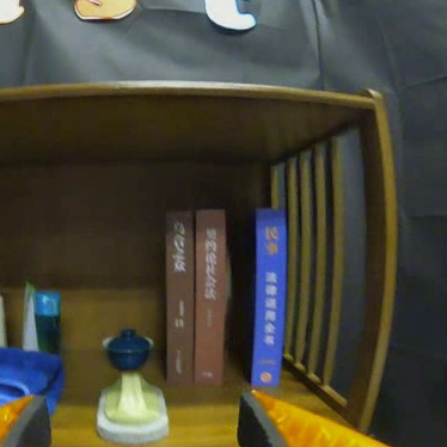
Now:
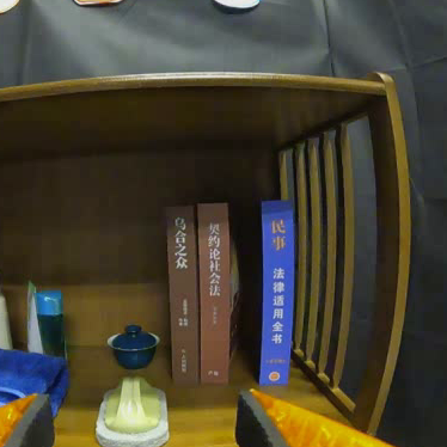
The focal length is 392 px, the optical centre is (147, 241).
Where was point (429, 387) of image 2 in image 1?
[412, 397]
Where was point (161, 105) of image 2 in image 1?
[170, 114]
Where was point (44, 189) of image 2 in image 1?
[45, 194]
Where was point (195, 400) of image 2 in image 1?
[193, 397]
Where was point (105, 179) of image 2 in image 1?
[104, 187]
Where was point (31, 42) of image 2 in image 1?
[33, 53]
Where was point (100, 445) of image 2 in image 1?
[102, 437]
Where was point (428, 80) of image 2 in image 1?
[414, 101]
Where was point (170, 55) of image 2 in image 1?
[168, 73]
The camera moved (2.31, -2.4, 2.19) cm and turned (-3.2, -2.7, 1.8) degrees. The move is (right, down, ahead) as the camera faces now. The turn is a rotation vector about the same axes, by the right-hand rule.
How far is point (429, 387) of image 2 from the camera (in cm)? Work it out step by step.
Match in image 1: (412, 397)
Lens distortion: too large to triangulate
Estimated depth ≈ 70.3 cm
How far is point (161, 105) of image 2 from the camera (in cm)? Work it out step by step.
Match in image 1: (170, 114)
Lens distortion: too large to triangulate
Estimated depth ≈ 35.0 cm
